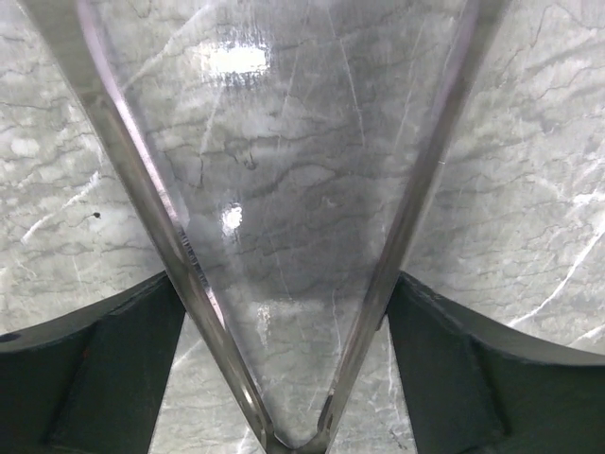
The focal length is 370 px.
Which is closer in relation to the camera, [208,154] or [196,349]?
[208,154]

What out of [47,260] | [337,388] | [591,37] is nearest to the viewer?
[591,37]

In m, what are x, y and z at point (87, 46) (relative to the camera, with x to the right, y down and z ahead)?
(-0.069, -0.059, 0.119)

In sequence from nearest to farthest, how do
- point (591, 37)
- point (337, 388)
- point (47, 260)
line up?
point (591, 37) < point (47, 260) < point (337, 388)

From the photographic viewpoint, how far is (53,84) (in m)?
0.125

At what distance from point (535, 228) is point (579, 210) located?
17mm

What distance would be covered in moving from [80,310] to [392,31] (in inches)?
4.81

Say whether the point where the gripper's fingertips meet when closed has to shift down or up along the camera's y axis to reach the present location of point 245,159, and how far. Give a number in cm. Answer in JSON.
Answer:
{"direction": "up", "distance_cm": 4.3}

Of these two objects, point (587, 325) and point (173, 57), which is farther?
point (587, 325)

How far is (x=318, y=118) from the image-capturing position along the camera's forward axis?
0.421 feet

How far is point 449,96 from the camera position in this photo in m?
0.125

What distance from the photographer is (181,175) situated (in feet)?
0.449

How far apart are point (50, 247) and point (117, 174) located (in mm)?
46

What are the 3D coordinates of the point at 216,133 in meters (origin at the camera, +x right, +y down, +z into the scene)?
(-0.030, -0.034, 0.131)

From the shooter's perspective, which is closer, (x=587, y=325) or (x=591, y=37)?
(x=591, y=37)

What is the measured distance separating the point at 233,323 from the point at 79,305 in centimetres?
6.7

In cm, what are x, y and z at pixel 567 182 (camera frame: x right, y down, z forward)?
(10.0, -1.8, 13.7)

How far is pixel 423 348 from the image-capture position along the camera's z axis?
10.3 cm

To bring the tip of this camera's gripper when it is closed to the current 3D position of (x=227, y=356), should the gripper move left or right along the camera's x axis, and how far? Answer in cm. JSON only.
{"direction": "left", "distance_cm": 2.8}

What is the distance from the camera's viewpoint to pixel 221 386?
0.586 ft

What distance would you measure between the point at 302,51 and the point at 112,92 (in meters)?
0.066

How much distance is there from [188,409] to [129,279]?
0.078 metres

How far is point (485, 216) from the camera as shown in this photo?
0.467 ft

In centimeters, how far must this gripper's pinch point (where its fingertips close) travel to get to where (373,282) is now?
3.7

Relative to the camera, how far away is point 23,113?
129 mm

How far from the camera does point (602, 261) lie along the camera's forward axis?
0.491 feet

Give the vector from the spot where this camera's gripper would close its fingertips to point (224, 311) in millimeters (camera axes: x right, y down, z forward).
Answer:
(-27, 18, 12)
